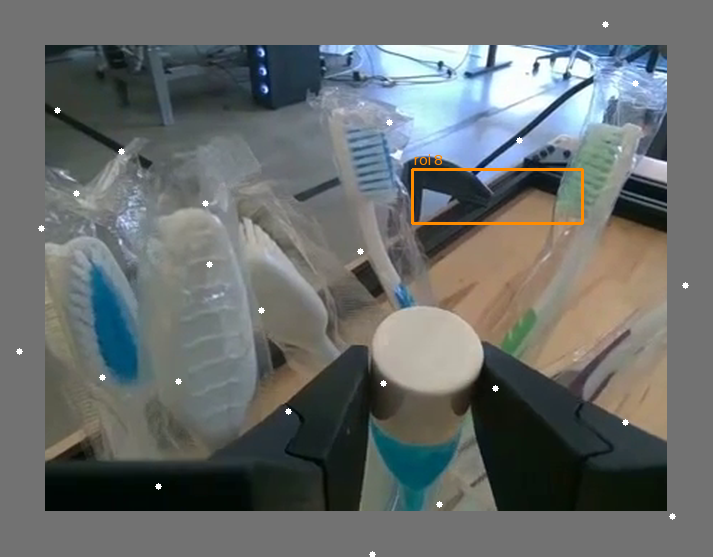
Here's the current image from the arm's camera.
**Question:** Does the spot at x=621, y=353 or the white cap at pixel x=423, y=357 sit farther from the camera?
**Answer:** spot at x=621, y=353

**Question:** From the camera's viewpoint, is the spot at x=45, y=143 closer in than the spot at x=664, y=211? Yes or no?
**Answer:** No

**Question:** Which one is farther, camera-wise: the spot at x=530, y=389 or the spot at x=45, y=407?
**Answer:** spot at x=45, y=407

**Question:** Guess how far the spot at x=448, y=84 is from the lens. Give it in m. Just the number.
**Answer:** 3.709

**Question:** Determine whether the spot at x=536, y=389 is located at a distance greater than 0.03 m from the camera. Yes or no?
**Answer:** Yes

